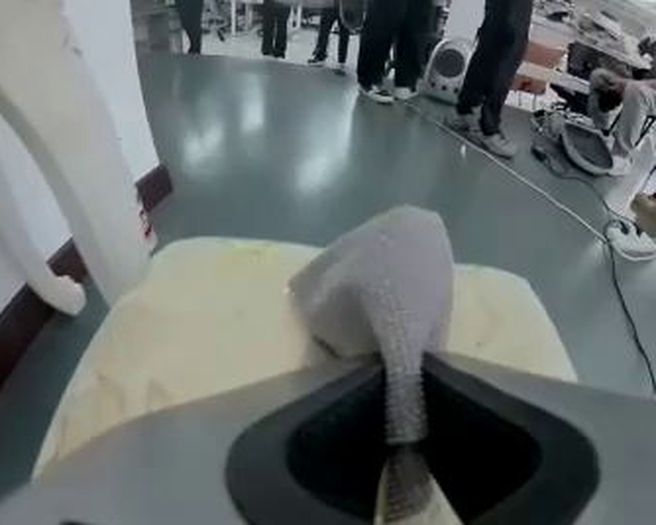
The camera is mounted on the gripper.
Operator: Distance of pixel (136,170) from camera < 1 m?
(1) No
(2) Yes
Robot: 2
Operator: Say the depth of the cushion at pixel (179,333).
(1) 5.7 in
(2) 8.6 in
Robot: 1
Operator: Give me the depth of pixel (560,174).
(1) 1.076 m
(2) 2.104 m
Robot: 1
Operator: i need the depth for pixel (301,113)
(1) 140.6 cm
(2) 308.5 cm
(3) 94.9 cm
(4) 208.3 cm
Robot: 1
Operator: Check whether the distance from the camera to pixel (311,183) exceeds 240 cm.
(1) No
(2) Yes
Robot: 1
